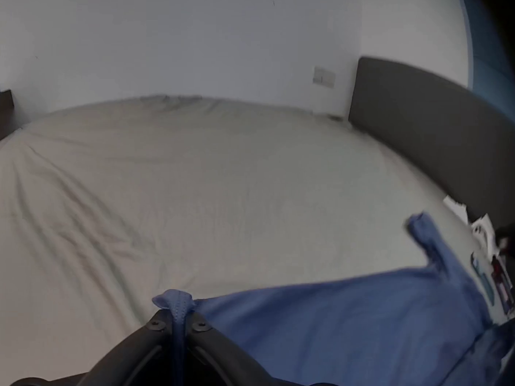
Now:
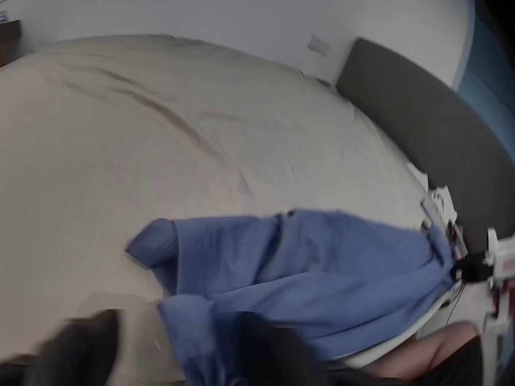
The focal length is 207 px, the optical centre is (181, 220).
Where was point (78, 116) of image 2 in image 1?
[19, 271]
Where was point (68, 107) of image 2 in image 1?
[11, 251]
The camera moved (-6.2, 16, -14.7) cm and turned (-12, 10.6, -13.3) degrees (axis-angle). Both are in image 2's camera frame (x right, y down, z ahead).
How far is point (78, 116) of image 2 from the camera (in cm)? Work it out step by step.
Same point in image 1: (19, 271)
Lens distortion: too large to triangulate
Depth ≈ 31.7 cm
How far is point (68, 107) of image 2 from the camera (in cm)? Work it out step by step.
Same point in image 1: (11, 251)
Lens distortion: too large to triangulate
Depth ≈ 33.0 cm
